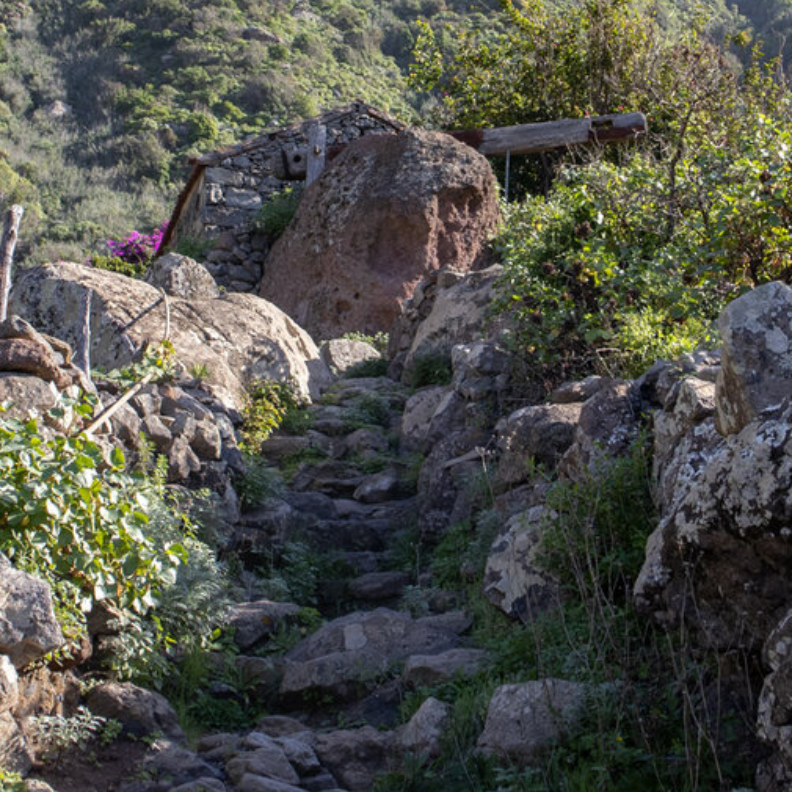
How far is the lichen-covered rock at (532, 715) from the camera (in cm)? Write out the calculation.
Endpoints: (478, 751), (588, 688)
Actual span ≈ 41.9 cm
Span in the image = √((588 - 478)² + (751 - 688)²) = 127 px
Focal length ≈ 1180 px
Depth = focal length · actual span / span in the image = 1180 · 41.9 / 127 = 389.3 cm
